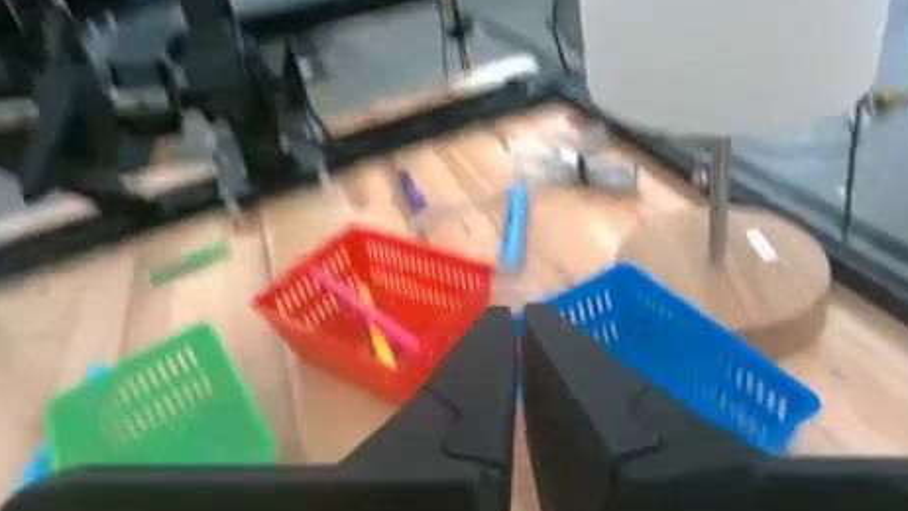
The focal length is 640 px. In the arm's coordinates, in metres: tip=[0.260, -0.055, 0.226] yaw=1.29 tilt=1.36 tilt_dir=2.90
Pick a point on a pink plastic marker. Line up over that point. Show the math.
Pink plastic marker: pixel (378, 319)
Where the gripper would land: below the picture
Gap right in the picture ≈ -0.108 m
Gap up in the picture ≈ 0.271 m
Picture right, in the arm's axes = (cos(yaw), sin(yaw)) = (cos(1.29), sin(1.29)) = (0.277, 0.961)
Picture up, in the arm's axes = (-sin(yaw), cos(yaw)) = (-0.961, 0.277)
Move = gap right * picture right + gap up * picture up = -0.108 * (0.277, 0.961) + 0.271 * (-0.961, 0.277) = (-0.290, -0.029) m
New position = tip + move = (0.260, -0.055) + (-0.290, -0.029) = (-0.030, -0.084) m
Distance to move = sqrt((-0.290)^2 + (-0.029)^2) = 0.291 m
Already lined up (within 0.02 m)? 0.291 >= 0.02, so no
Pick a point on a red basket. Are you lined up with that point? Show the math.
Red basket: pixel (427, 285)
Where the gripper would land: below the picture
Gap right in the picture ≈ -0.074 m
Gap up in the picture ≈ 0.310 m
Picture right, in the arm's axes = (cos(yaw), sin(yaw)) = (cos(1.29), sin(1.29)) = (0.277, 0.961)
Picture up, in the arm's axes = (-sin(yaw), cos(yaw)) = (-0.961, 0.277)
Move = gap right * picture right + gap up * picture up = -0.074 * (0.277, 0.961) + 0.310 * (-0.961, 0.277) = (-0.318, 0.015) m
New position = tip + move = (0.260, -0.055) + (-0.318, 0.015) = (-0.058, -0.040) m
Distance to move = sqrt((-0.318)^2 + 0.015^2) = 0.318 m
Lined up (within 0.02 m)? 0.318 >= 0.02, so no
